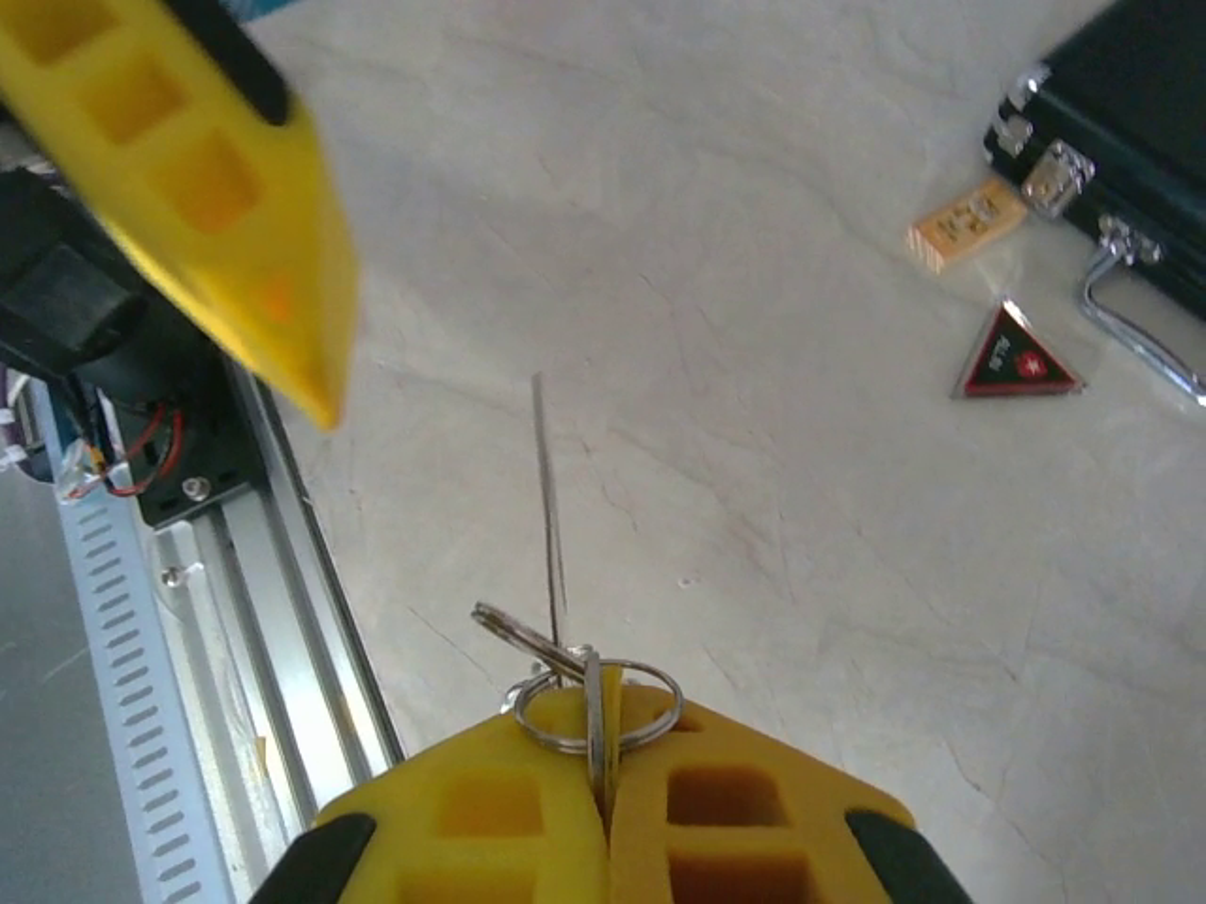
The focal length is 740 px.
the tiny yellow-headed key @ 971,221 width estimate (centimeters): 3.2
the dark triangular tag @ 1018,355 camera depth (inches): 15.6
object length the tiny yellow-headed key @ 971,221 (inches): 2.6
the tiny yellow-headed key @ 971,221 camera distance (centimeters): 41.8
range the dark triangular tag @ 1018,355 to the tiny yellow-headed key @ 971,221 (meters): 0.083
